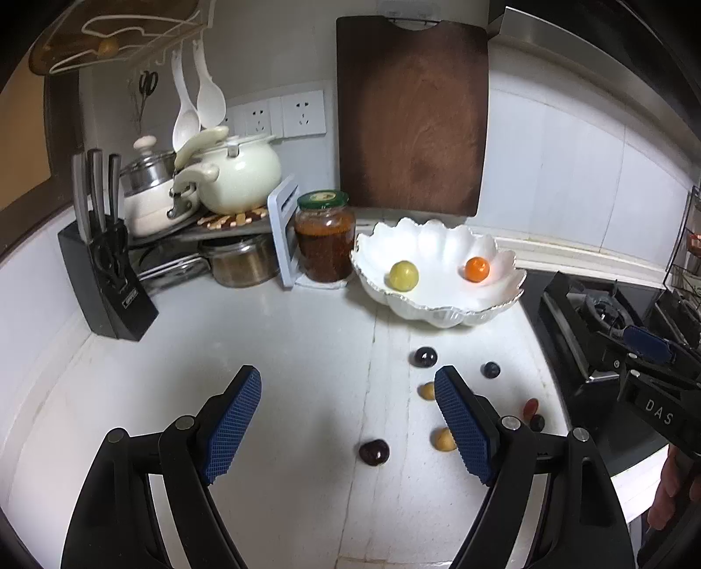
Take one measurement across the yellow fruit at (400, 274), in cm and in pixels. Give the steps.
True size ≈ 4.7 cm
Edges: (391, 268), (416, 286)
Size in pixels = √((416 - 391)² + (286 - 268)²) = 31 px
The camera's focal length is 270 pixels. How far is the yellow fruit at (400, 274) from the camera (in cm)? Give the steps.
Depth = focal length × true size / size in pixels = 270 × 4.7 / 31 = 40.9 cm
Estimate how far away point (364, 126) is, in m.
0.40
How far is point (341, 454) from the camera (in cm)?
23.5
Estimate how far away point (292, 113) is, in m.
0.41
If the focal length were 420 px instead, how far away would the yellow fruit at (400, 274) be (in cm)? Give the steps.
Depth = focal length × true size / size in pixels = 420 × 4.7 / 31 = 63.7 cm
